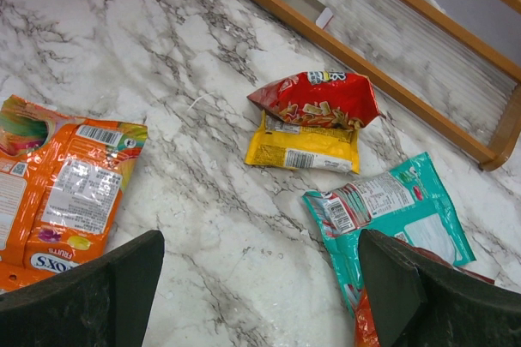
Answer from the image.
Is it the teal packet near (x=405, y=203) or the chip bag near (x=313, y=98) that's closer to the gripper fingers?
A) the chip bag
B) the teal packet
A
